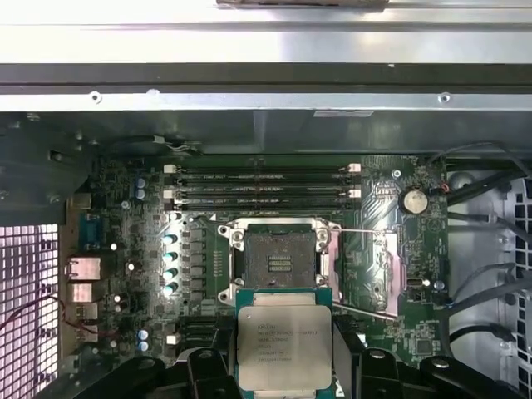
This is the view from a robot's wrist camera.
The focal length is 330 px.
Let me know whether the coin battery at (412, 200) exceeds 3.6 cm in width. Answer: no
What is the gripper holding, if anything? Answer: A CPU (processor chip)
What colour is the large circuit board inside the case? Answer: Green
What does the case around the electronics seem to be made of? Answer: It seems to be made of metal.
